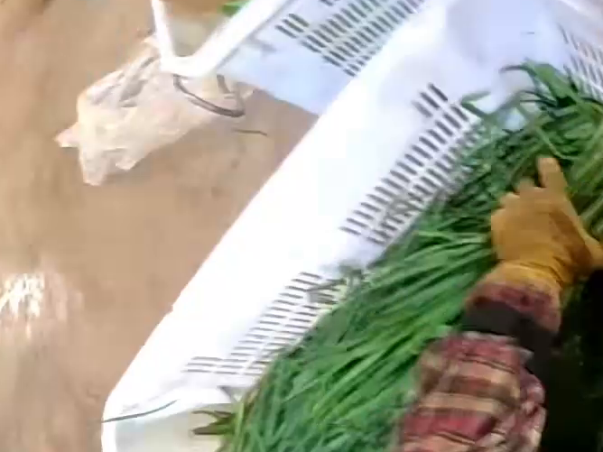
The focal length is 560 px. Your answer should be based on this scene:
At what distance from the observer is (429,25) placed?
1.422ft

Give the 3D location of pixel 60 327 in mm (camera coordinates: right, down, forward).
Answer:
(-643, 250, 1356)

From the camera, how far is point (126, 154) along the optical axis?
119.1 centimetres

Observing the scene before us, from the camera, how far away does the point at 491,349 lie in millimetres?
312

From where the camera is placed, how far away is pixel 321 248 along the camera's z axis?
577mm

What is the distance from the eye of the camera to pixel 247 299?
0.578 m

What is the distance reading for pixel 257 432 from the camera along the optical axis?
0.610 m

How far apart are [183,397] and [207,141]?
62.3 cm

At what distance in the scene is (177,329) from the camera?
559 millimetres

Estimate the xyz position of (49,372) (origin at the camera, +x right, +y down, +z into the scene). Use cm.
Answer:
(-69.2, 37.8, 136.4)

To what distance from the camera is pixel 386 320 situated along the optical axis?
520mm

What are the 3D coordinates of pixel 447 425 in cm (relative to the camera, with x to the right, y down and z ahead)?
(8.1, 10.9, 28.5)

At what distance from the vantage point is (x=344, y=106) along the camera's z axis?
1.550ft
